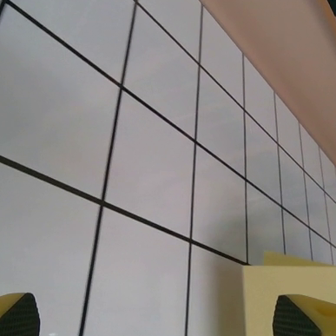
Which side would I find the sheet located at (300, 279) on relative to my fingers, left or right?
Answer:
Right, I think.
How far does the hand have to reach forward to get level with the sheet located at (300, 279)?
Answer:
Roughly 14.2 cm ahead of the tips.
